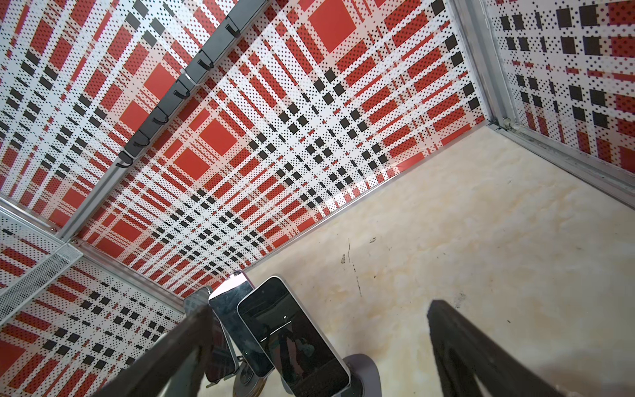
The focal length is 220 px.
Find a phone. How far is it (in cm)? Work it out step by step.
Location: (301, 353)
Opposite edges: (270, 359), (315, 326)
Span in the image = sqrt((315 - 270)^2 + (359 - 326)^2) = 56 px
Physical span: about 6.9 cm
Distance = focal length * physical span / span in the image = 220 * 6.9 / 56 = 27.1 cm
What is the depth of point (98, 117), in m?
0.544
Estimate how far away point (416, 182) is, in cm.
49.7
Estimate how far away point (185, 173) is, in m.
0.630
